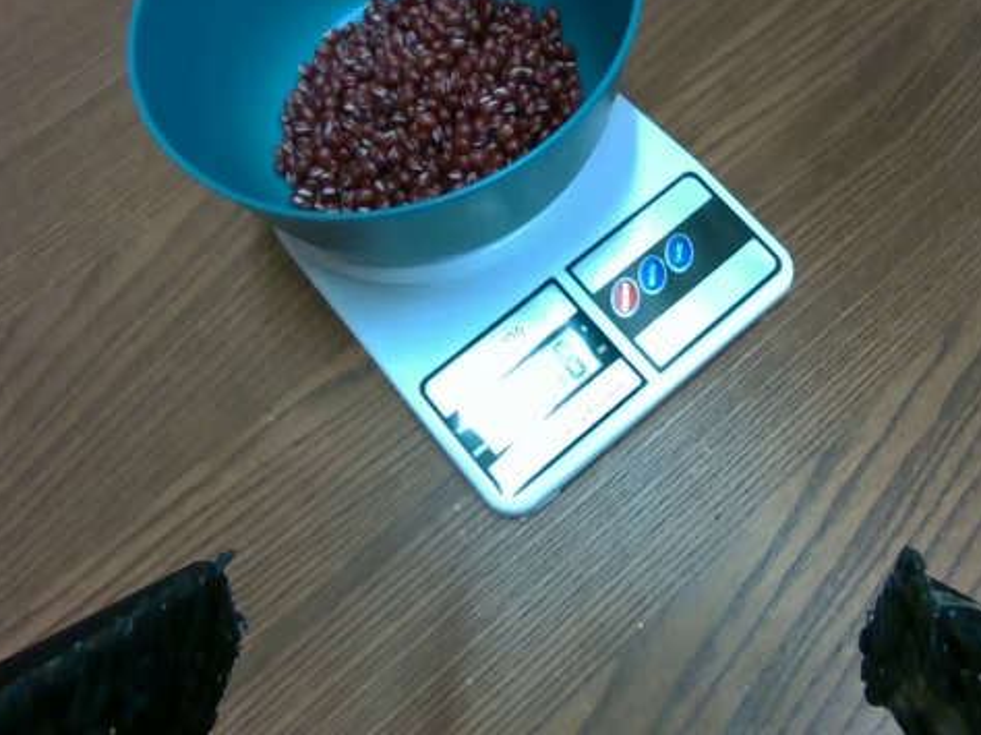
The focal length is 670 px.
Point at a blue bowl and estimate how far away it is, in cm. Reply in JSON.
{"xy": [220, 42], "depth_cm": 24.8}
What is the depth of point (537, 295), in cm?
26.2
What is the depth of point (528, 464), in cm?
24.4
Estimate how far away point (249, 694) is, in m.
0.240
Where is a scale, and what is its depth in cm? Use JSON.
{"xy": [532, 338], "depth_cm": 25.7}
